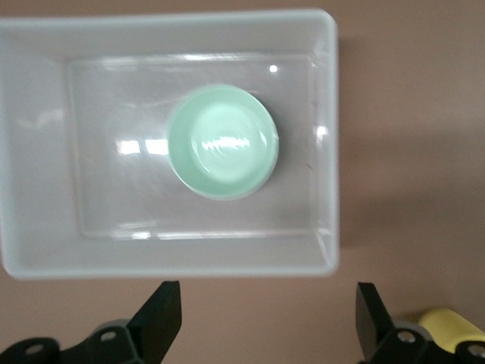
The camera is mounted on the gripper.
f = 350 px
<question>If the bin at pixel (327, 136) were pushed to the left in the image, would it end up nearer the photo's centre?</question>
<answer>yes</answer>
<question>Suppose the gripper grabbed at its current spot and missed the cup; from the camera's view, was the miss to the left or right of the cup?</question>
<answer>left</answer>
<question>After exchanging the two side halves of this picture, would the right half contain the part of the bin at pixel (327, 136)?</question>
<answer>no</answer>
